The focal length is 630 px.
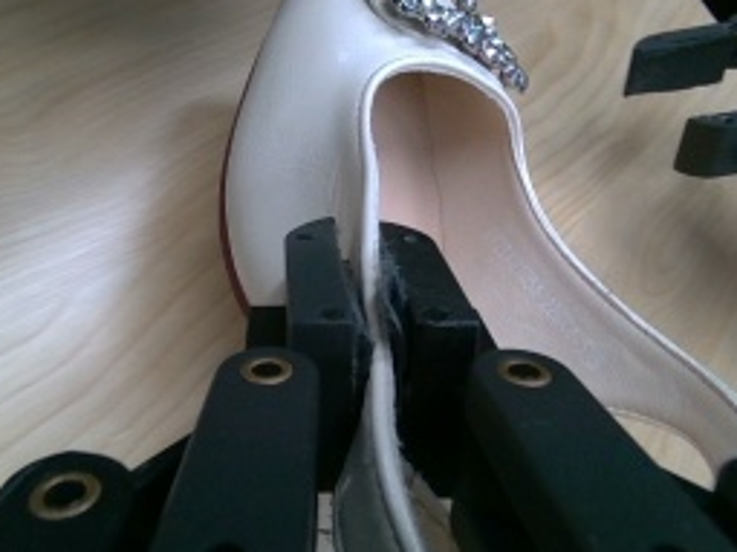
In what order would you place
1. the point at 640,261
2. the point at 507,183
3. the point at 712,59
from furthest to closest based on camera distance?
the point at 640,261 > the point at 712,59 > the point at 507,183

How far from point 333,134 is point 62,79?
0.093m

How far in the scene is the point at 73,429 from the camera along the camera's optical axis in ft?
0.469

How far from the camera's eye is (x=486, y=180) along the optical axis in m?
0.175

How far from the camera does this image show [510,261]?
16.9cm

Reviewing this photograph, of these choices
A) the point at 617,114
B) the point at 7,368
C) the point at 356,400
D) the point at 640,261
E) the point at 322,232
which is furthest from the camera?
the point at 617,114

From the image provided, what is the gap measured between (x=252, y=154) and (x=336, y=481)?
8.4cm

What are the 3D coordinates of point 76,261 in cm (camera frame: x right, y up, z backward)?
(-7.7, 0.4, -15.6)

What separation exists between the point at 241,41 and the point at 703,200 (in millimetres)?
275

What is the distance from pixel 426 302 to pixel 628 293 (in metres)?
0.230

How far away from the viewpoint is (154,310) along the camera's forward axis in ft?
0.539

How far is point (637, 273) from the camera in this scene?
0.303 m

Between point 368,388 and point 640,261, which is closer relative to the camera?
point 368,388

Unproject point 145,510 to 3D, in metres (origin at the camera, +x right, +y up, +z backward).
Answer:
(-0.022, -0.023, -0.060)

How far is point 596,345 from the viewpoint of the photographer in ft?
0.484

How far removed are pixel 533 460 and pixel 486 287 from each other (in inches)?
4.38

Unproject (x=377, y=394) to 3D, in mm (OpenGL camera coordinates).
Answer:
(1, -16, -86)

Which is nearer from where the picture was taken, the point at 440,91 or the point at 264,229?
the point at 264,229

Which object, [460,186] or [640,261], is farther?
[640,261]

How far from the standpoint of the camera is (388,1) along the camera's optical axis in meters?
0.156

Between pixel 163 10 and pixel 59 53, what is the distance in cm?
4.2

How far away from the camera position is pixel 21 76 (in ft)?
0.539

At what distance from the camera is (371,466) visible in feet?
0.272
